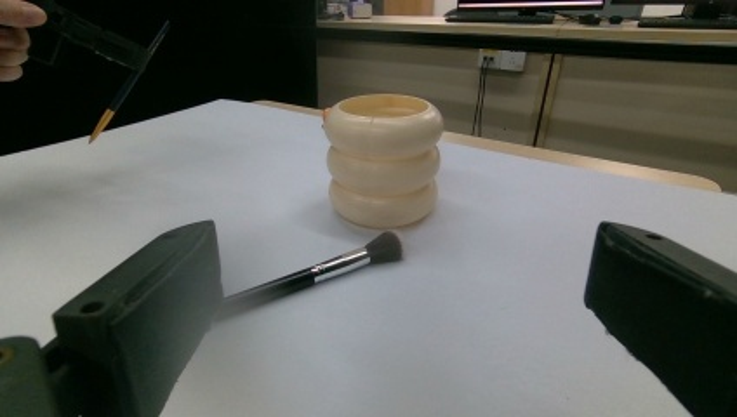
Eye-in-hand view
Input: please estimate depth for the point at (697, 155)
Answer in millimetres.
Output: roughly 1290 mm
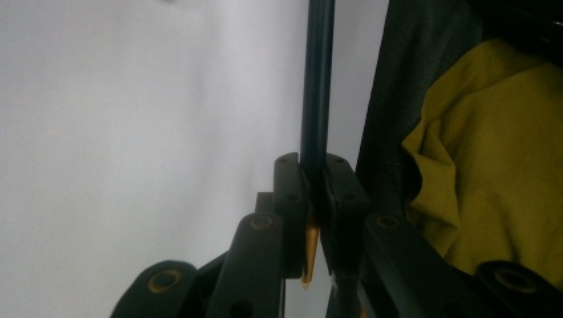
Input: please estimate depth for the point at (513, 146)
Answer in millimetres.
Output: roughly 199 mm
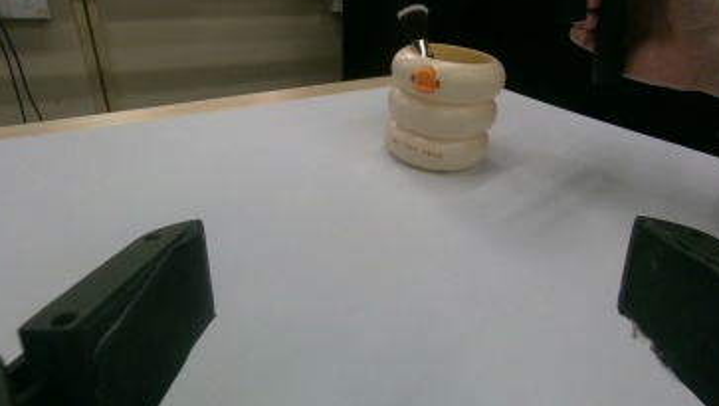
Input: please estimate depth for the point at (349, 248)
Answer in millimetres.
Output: roughly 287 mm
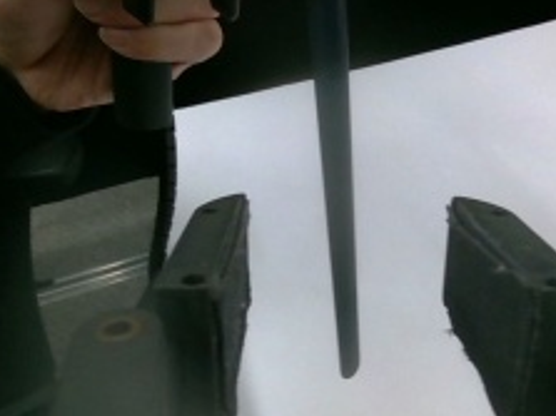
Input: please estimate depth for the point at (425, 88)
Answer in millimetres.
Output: roughly 506 mm
